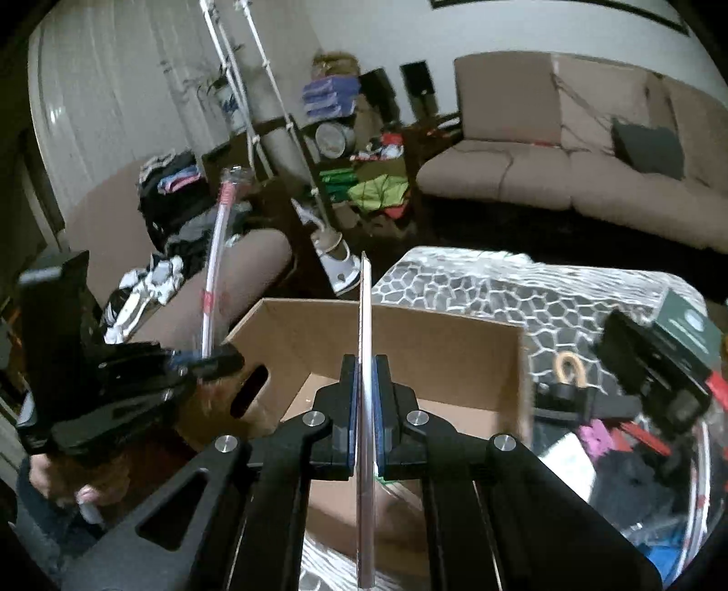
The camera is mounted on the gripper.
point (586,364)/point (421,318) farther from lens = Point (586,364)
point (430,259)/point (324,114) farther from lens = Point (324,114)
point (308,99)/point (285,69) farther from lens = Point (308,99)
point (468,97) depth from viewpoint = 115.1 cm
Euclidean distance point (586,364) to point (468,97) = 145.9 cm
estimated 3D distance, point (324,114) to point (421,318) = 173.0 cm
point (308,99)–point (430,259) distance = 161.5 cm
